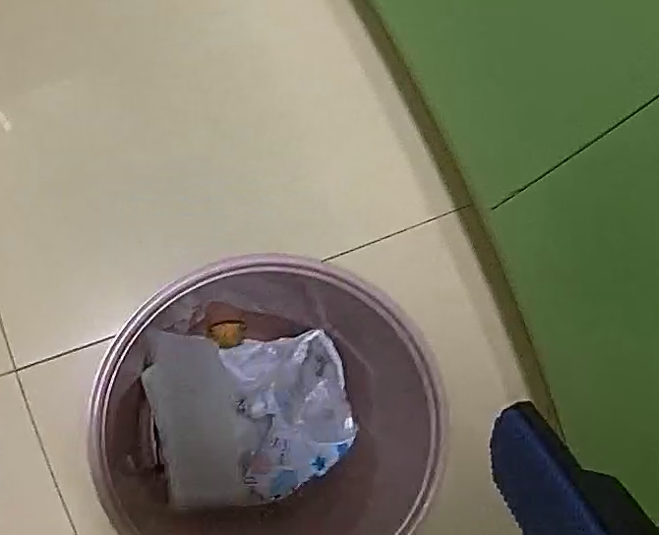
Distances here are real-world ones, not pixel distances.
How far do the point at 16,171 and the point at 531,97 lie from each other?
1.557 feet

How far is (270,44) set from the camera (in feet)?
2.05

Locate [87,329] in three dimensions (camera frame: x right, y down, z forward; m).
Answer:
(-0.217, 0.058, 0.512)

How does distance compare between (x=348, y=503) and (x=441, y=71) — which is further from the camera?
(x=441, y=71)

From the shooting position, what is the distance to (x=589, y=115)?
399mm

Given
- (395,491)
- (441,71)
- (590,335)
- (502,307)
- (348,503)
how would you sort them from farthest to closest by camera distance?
(502,307) > (441,71) > (590,335) > (348,503) > (395,491)

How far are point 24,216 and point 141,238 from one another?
0.384ft

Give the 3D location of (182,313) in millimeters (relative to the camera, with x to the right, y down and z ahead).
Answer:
(-91, 29, 367)

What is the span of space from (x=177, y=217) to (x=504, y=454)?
1.597 ft

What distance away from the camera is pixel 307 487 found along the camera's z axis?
0.50 meters

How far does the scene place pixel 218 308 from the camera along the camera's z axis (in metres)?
0.40

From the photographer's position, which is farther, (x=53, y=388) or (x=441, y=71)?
(x=441, y=71)

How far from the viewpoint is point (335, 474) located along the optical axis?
0.48 meters

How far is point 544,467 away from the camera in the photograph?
0.312 feet

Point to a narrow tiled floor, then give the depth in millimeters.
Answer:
(136, 21), 591 millimeters

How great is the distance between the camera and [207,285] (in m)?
0.34

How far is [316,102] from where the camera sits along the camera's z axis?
2.036 ft

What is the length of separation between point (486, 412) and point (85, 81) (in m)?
0.53
